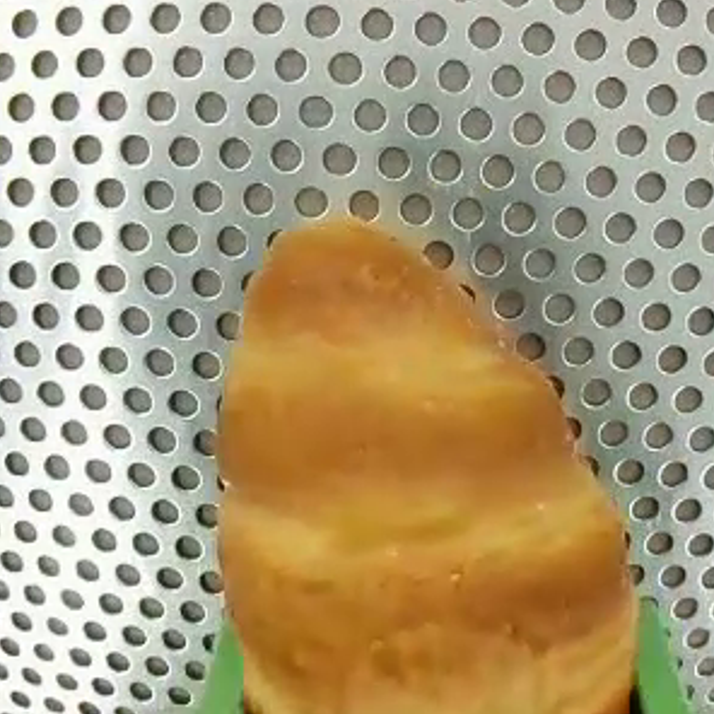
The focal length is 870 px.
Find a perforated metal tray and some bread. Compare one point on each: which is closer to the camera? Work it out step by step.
Perforated metal tray: at (681, 73), depth ≈ 12.6 cm
Bread: at (428, 584), depth ≈ 10.1 cm
Compare the depths: 10.1 < 12.6
Closer to the camera: bread
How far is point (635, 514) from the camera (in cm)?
15.2
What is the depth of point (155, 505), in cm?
14.9
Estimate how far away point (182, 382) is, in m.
0.141
